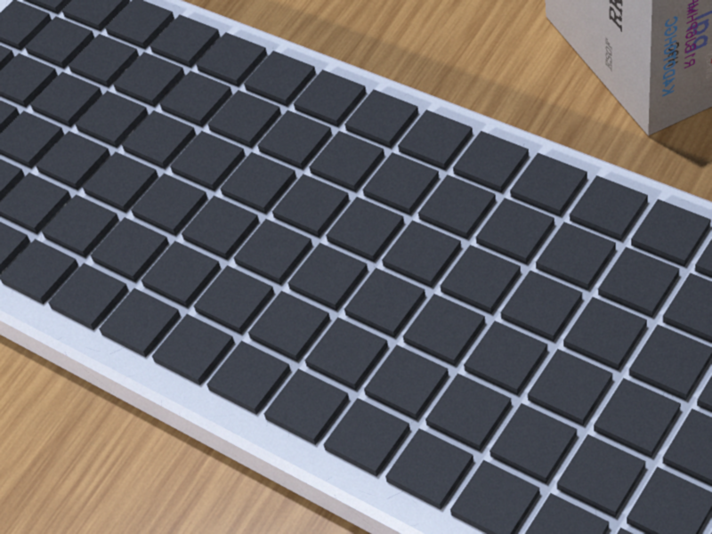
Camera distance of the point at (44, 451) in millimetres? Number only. 416
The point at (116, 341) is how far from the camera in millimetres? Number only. 417
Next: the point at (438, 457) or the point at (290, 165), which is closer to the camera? point at (438, 457)
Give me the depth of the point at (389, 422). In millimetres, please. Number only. 387
